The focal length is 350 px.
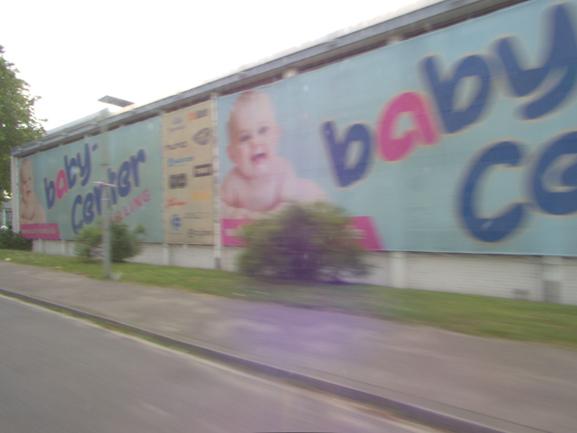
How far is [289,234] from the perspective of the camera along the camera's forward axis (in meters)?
8.48

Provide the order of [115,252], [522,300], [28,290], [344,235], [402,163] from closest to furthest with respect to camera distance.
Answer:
1. [344,235]
2. [28,290]
3. [522,300]
4. [402,163]
5. [115,252]

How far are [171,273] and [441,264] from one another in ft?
24.6

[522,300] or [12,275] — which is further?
[12,275]

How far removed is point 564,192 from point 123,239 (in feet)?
45.6

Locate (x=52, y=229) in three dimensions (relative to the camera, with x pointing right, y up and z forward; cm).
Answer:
(-1641, -86, 2481)

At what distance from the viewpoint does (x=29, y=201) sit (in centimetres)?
2723

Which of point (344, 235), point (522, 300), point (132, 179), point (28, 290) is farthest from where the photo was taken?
point (132, 179)

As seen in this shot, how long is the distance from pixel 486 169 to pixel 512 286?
2.97 meters

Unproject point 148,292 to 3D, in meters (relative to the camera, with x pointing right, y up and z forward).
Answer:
(-3.00, -1.57, 7.62)

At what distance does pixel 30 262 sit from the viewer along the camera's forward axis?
520 inches

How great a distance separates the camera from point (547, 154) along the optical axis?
326 inches

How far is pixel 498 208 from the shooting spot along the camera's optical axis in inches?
351

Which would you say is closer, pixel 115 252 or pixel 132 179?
pixel 115 252

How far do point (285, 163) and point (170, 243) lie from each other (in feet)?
25.6

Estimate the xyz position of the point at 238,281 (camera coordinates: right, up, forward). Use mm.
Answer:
(-1164, -1466, 8288)

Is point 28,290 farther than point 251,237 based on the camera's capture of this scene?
Yes

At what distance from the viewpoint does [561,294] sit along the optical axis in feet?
27.6

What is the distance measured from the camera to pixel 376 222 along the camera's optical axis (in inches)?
427

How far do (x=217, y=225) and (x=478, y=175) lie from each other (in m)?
9.92

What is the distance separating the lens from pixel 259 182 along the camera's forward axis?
13.7 meters

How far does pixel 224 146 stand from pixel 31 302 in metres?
9.03

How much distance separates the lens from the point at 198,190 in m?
15.7
